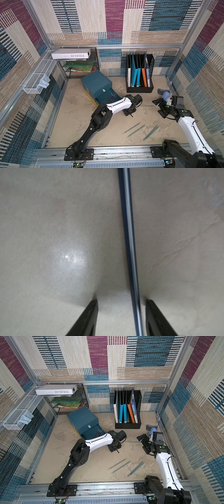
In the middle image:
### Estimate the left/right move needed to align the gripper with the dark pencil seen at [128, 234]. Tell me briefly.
0.1 inches to the right, roughly.

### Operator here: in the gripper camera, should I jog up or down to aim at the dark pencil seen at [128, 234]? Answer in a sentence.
Camera frame says up.

